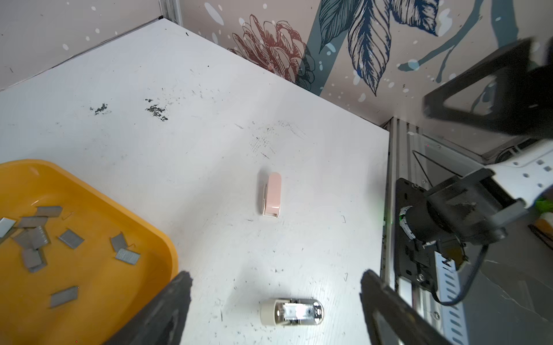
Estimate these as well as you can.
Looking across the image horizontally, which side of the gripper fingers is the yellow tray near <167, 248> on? left
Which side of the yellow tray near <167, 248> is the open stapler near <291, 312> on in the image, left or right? right
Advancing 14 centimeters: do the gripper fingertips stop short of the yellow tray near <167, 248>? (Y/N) N
